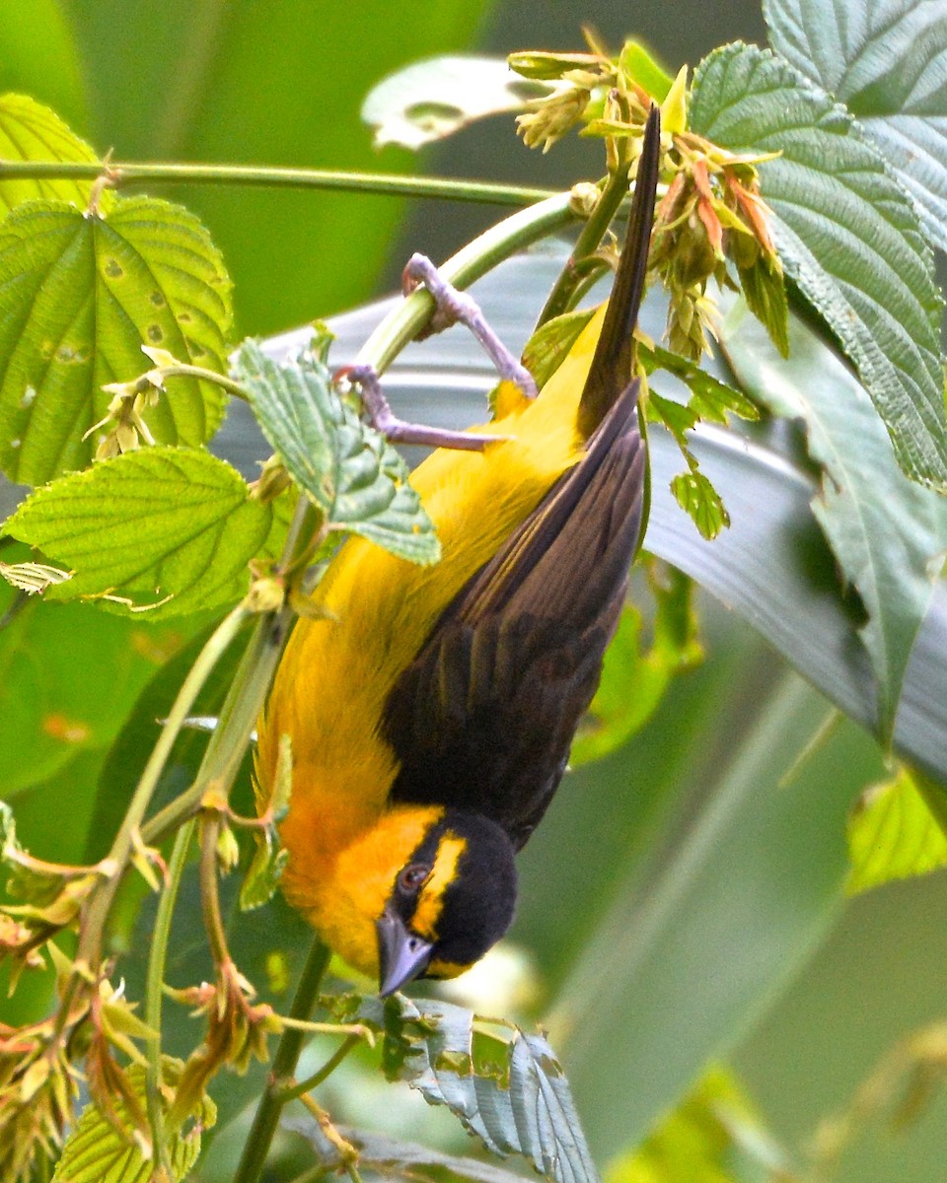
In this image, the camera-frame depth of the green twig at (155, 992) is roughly 32.2 cm.
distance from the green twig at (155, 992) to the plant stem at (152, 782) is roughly 3.4 cm
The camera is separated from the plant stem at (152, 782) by 31.3 cm.
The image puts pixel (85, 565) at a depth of 36.6 cm.
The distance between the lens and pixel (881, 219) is 40.3 cm.
